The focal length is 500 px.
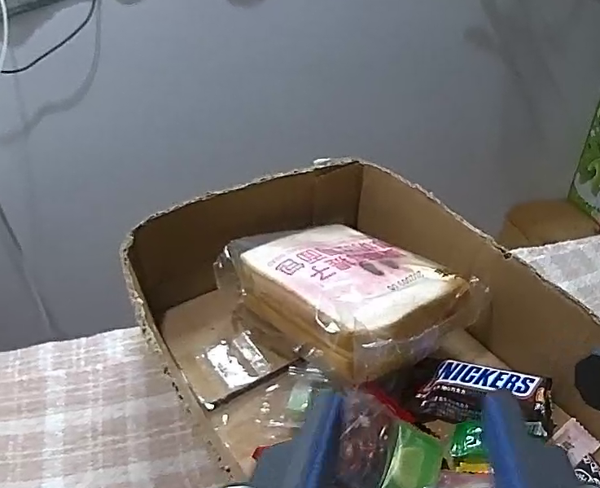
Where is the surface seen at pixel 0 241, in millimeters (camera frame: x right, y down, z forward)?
(-432, -10, 622)

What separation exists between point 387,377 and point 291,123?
48.1 cm

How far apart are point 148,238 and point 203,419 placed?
0.122 m

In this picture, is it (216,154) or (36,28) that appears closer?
(36,28)

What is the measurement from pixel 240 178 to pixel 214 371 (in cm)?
44.7

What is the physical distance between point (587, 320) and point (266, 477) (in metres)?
0.185

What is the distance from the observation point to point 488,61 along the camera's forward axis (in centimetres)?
65.5

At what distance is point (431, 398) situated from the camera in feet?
0.723

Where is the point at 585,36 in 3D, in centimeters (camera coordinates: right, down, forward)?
(43.5, -34.4, 65.4)

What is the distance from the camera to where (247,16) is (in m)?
0.552

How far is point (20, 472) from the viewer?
0.203m

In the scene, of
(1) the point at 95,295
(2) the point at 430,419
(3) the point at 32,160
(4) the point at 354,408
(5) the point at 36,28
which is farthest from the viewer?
(1) the point at 95,295

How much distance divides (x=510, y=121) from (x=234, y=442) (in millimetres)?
687

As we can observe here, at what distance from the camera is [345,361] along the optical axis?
208 mm

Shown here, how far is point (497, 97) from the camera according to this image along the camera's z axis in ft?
2.273

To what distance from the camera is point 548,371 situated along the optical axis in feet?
0.747

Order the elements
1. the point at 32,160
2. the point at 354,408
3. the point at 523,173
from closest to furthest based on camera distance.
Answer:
1. the point at 354,408
2. the point at 32,160
3. the point at 523,173

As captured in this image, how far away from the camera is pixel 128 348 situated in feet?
0.890

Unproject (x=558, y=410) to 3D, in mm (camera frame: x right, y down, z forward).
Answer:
(129, 85, 220)

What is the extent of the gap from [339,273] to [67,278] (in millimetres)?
575

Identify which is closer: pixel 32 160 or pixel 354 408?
pixel 354 408

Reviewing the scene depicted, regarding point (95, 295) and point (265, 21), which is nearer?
point (265, 21)

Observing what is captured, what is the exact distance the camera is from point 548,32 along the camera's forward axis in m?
0.641
